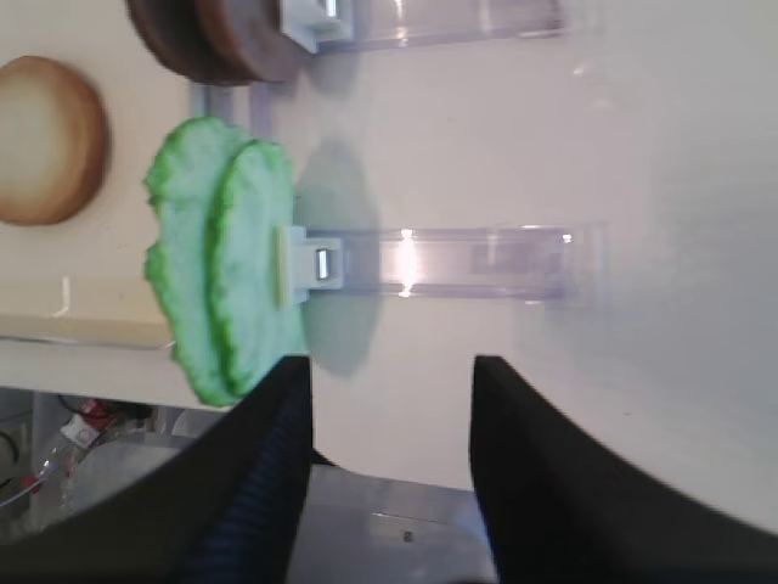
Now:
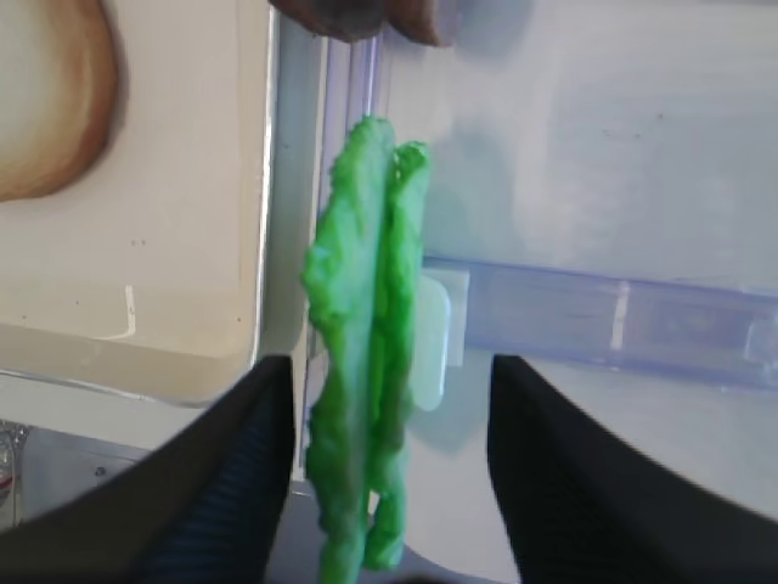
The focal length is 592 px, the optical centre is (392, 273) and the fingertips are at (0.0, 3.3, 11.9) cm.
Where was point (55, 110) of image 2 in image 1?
[65, 159]
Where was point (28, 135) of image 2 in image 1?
[48, 178]
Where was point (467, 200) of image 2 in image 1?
[335, 189]
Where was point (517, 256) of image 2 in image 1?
[376, 224]
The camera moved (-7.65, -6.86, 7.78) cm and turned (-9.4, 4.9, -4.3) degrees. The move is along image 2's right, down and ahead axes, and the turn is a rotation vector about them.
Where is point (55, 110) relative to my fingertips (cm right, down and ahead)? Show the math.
Match in image 1: (65, 159)
Lens distortion: small
Corrected for the turn = (65, 159) rotated by (9.4, -4.9, 4.3) degrees = (-10, 15)
Disparity in y = 15 - 110 = -95 px
Pixels from centre = 15 - 273 = -258 px
Depth = (focal length · move down - pixels from centre · move ahead) / disparity = (592 · (-6.86) - (-258) · 7.78) / (-95) = (-4061.12 - (-2007.24)) / (-95) = -2053.88 / (-95) = 21.6 cm
Right of the camera = (x - centre x) · depth / focal length = (55 - 392) · 21.6 / 592 = -12.3 cm
Down from the camera = (y - centre y) · depth / focal length = (110 - 273) · 21.6 / 592 = -5.9 cm
From the fingertips = (right, down, depth) - fingertips = (-12.3, -5.9, 21.6) - (0.0, 3.3, 11.9) = (-12.3, -9.2, 9.7) cm
Would the fingertips close on that exact spot? no
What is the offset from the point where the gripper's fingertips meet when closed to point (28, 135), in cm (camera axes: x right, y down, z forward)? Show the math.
Match in image 1: (48, 178)
Lens distortion: small
Corrected for the turn = (48, 178) rotated by (9.4, -4.9, 4.3) degrees = (-29, 35)
Disparity in y = 35 - 135 = -100 px
Pixels from centre = 35 - 273 = -238 px
Depth = (focal length · move down - pixels from centre · move ahead) / disparity = (592 · (-6.86) - (-238) · 7.78) / (-100) = (-4061.12 - (-1851.64)) / (-100) = -2209.48 / (-100) = 22.1 cm
Right of the camera ≈ -13.4 cm
Down from the camera ≈ -5.1 cm
From the fingertips = (right, down, depth) - fingertips = (-13.4, -5.1, 22.1) - (0.0, 3.3, 11.9) = (-13.4, -8.4, 10.2) cm
Would the fingertips close on that exact spot? no
